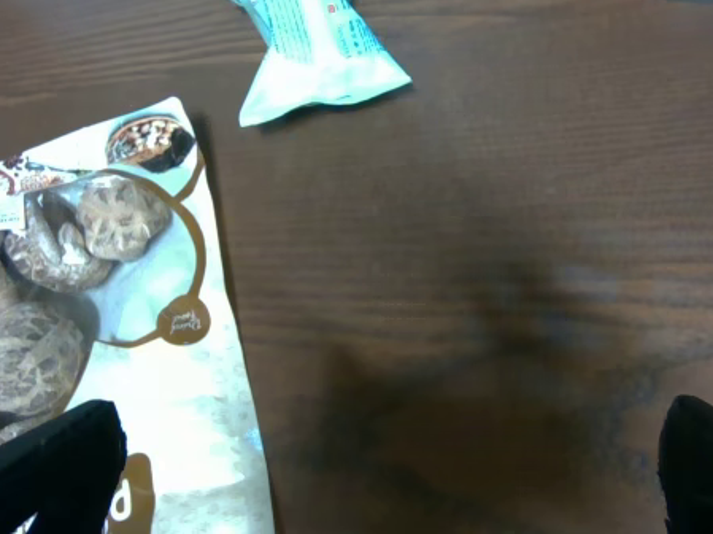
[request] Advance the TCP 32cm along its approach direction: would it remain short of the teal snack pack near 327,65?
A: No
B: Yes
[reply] A
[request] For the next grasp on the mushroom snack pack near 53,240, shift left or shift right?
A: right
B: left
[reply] B
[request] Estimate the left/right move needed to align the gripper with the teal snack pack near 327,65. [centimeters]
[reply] 1.9cm to the left
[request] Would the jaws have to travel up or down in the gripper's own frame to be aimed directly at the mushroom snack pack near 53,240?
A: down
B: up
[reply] A
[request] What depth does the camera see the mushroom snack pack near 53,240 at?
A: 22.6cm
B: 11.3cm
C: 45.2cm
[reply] A
